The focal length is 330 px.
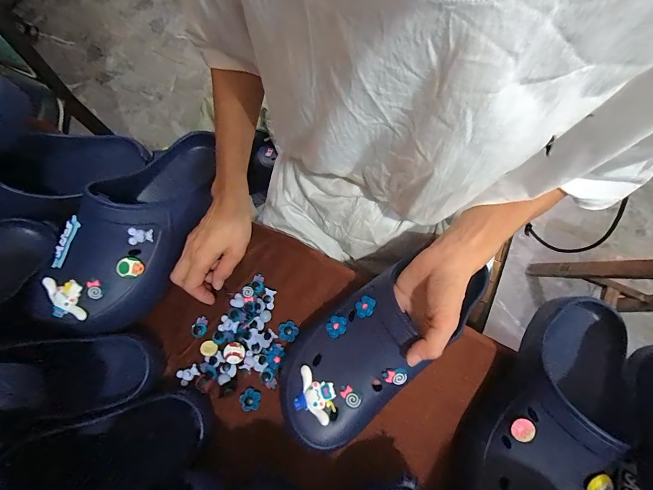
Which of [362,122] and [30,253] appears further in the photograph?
[30,253]

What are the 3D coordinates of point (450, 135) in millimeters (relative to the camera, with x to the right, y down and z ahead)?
(87, -77, 229)

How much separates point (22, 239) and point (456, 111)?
21.35 inches

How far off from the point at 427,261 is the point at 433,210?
54 mm

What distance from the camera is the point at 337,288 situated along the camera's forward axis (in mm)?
441

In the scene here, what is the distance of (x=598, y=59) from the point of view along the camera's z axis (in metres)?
0.18

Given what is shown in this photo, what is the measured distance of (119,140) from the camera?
17.70 inches

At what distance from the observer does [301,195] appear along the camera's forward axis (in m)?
0.54

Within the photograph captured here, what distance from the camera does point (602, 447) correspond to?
11.99 inches

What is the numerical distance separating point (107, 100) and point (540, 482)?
1.74 m

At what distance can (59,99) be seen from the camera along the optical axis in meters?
0.78

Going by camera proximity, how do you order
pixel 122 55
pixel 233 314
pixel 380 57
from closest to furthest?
pixel 380 57 < pixel 233 314 < pixel 122 55

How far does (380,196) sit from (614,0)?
9.69 inches

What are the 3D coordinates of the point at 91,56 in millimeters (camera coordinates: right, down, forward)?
(-985, -789, 1379)

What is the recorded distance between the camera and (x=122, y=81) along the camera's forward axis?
4.361 feet

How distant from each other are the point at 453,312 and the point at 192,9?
1.329 ft

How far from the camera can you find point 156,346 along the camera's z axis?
410mm

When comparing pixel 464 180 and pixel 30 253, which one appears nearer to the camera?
pixel 464 180

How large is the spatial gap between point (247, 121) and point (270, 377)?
1.048ft

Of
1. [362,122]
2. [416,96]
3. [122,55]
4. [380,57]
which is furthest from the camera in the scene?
[122,55]

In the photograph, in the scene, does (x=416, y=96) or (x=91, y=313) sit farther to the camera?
(x=91, y=313)

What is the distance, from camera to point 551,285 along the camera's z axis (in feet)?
3.62

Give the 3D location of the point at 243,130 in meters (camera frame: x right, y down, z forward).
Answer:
(-0.102, -0.141, 0.405)
